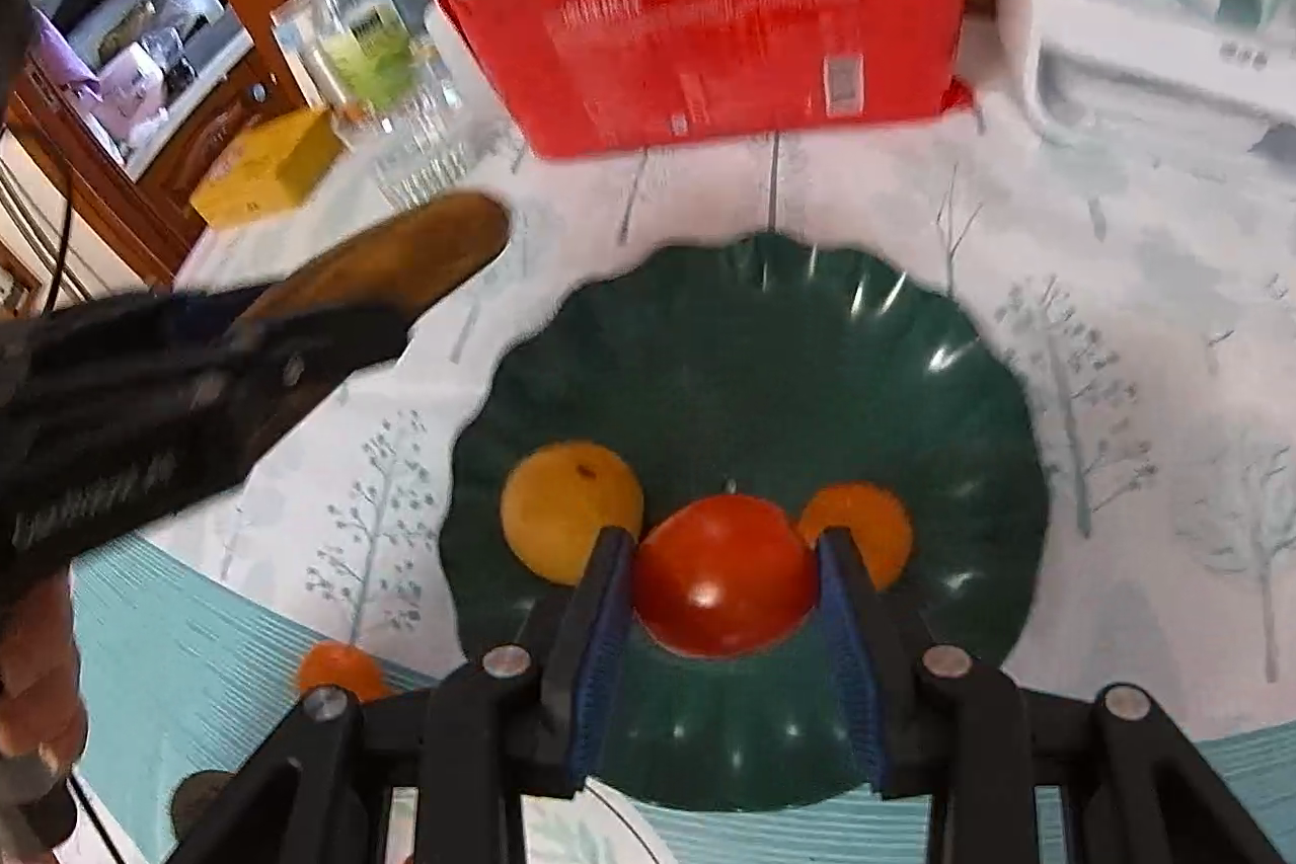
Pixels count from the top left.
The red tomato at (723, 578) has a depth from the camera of 0.11 m.
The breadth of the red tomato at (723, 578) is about 0.03 m.
